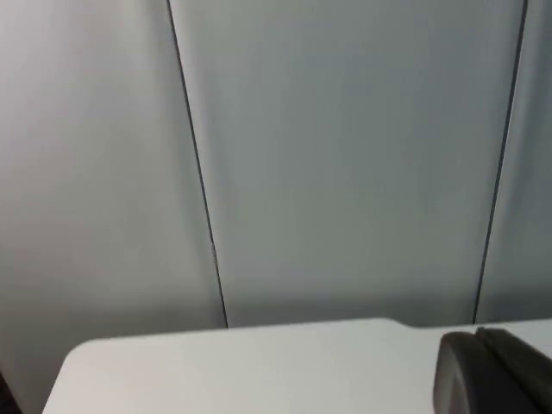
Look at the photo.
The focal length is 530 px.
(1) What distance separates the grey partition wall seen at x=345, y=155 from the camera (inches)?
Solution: 27.1 inches from the camera.
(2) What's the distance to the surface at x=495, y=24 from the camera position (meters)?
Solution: Its depth is about 0.606 meters.
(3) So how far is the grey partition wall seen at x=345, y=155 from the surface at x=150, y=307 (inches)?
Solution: That's roughly 15.2 inches.
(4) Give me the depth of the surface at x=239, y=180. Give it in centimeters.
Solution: I'd estimate 70.4 centimeters.
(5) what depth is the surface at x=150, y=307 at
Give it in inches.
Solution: It's roughly 32.4 inches from the lens.
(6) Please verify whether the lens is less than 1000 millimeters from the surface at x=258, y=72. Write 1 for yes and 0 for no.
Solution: 1
